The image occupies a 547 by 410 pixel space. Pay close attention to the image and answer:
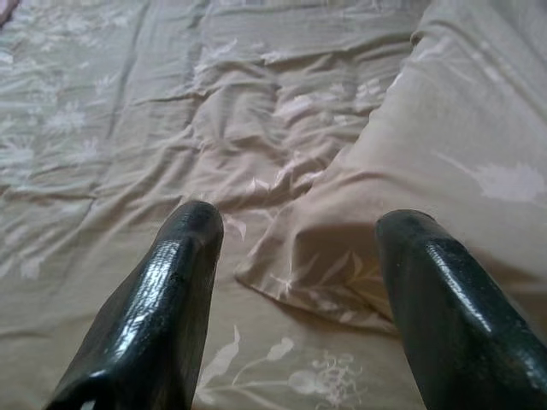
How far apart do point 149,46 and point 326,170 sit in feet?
1.73

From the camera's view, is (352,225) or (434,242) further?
(352,225)

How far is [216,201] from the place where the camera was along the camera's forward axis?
0.49 meters

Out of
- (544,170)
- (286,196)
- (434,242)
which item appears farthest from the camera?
(286,196)

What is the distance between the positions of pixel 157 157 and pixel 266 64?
11.09 inches

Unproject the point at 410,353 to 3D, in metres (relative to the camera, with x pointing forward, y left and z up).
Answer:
(0.083, -0.033, -0.036)

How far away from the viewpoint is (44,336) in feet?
1.35

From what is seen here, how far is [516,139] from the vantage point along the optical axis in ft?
1.17

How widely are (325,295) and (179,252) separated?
13.25 inches

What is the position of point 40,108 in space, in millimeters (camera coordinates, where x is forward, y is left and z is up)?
(653, 457, 189)

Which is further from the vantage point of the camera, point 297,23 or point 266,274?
point 297,23

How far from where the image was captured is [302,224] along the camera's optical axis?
1.239ft

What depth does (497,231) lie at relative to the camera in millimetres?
308

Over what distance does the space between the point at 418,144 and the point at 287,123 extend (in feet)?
0.82

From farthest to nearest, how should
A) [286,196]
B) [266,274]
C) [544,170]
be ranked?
1. [286,196]
2. [266,274]
3. [544,170]

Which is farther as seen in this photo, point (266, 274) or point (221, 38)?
point (221, 38)

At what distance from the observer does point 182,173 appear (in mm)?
531

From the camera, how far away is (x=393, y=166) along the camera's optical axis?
36.4cm

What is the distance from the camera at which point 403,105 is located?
432 mm

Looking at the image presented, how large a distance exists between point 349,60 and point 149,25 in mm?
472

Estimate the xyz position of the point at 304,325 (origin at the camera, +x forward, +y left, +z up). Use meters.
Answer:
(0.388, -0.031, -0.134)

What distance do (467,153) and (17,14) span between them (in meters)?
1.09

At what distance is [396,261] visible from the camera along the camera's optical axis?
8.9cm
